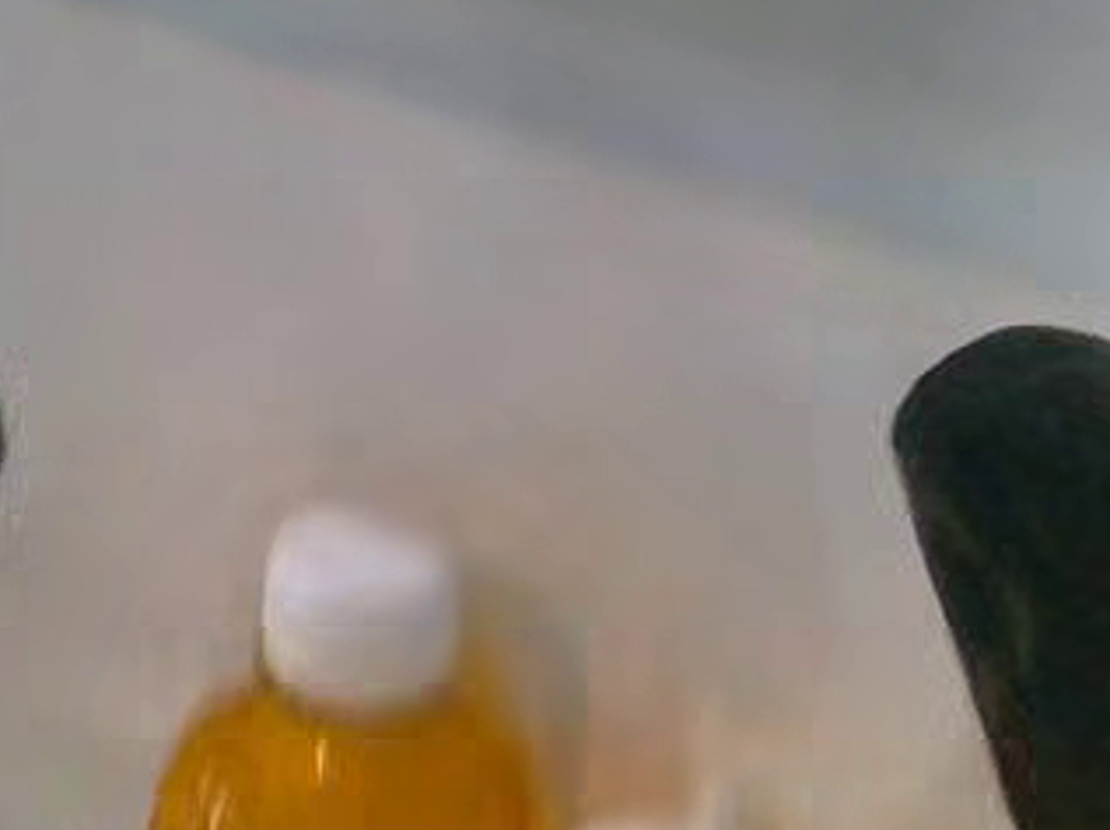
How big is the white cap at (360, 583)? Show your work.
True size ≈ 2.8 cm
Edges: (360, 513), (360, 709)
Size in the image = 709 - 513 = 196 px
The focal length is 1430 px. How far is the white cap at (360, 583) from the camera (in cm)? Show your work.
Distance from the camera = focal length × true size / size in the image = 1430 × 2.8 / 196 = 20.4 cm
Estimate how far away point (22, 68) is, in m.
0.246
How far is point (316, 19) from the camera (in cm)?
21.1
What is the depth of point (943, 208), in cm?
16.7
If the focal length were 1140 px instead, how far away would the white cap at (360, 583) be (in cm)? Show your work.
Distance from the camera = focal length × true size / size in the image = 1140 × 2.8 / 196 = 16.3 cm
